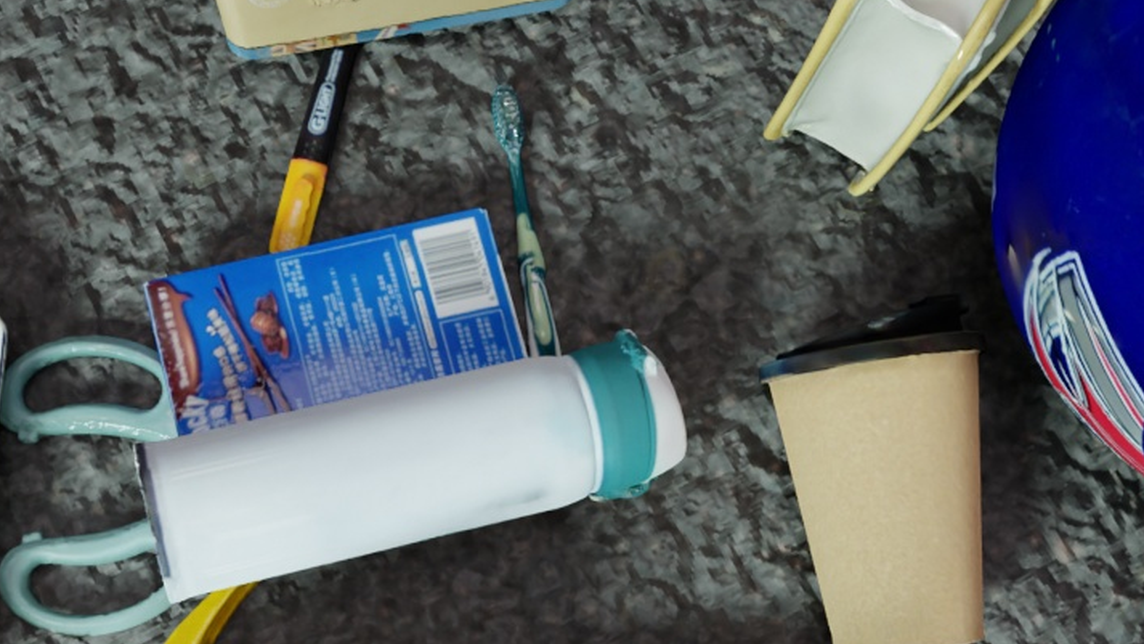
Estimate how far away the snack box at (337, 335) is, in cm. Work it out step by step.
Edges: (159, 359), (506, 279)
Physical size across the line of sight ≈ 15.8 cm
Apparent size = sqrt((506 - 159)^2 + (359 - 279)^2) = 356 px
Focal length ≈ 1470 px
Distance from the camera = focal length * physical size / apparent size = 1470 * 15.8 / 356 = 65.2 cm
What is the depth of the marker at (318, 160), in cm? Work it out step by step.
Edges: (339, 48), (288, 249)
Physical size across the line of sight ≈ 9.7 cm
Apparent size = sqrt((339 - 288)^2 + (249 - 48)^2) = 207 px
Distance from the camera = focal length * physical size / apparent size = 1470 * 9.7 / 207 = 68.9 cm
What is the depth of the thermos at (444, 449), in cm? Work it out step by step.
Edges: (149, 525), (677, 404)
Physical size across the line of sight ≈ 22.5 cm
Apparent size = sqrt((677 - 149)^2 + (525 - 404)^2) = 542 px
Distance from the camera = focal length * physical size / apparent size = 1470 * 22.5 / 542 = 61.0 cm
